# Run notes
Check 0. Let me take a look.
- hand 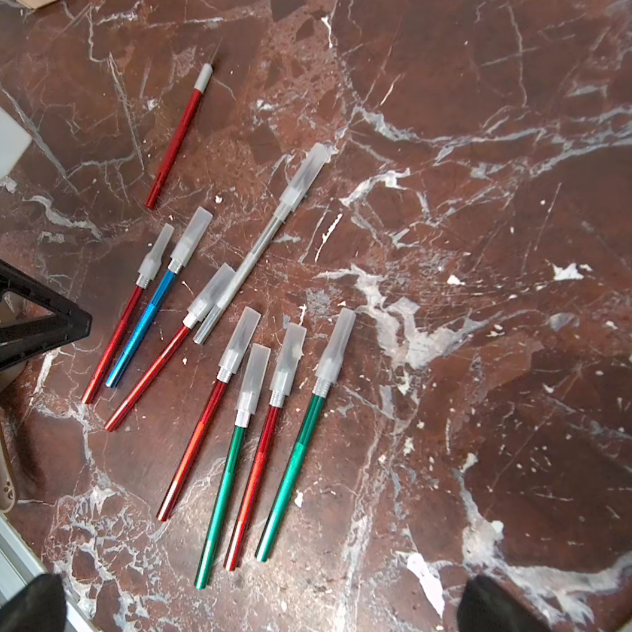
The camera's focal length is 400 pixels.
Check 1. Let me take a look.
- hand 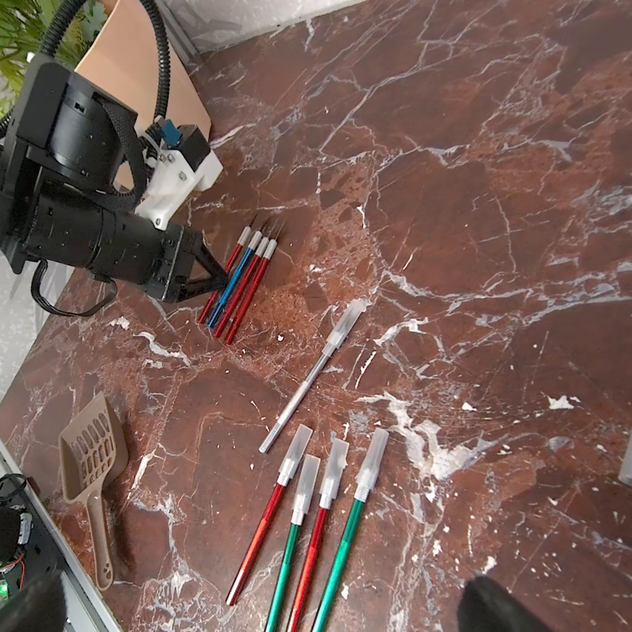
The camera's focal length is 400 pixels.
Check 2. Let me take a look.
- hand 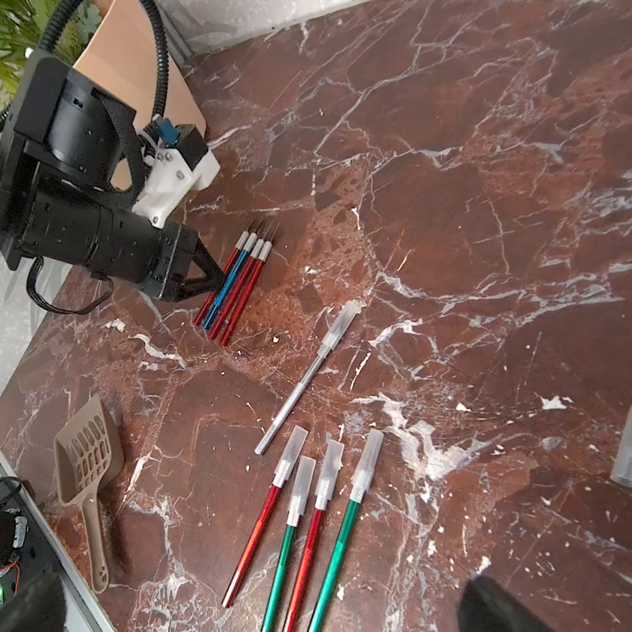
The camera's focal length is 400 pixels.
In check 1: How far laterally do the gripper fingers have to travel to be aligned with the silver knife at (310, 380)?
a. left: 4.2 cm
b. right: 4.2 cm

b

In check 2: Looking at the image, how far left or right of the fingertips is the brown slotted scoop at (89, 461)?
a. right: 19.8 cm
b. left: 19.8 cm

b

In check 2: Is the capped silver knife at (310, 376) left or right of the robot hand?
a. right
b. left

a

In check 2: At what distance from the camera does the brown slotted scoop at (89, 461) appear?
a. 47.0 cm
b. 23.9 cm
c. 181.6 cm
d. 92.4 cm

a

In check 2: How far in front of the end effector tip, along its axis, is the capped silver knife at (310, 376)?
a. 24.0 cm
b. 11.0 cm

a

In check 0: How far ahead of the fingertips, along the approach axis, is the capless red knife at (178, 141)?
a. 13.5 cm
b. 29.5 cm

b

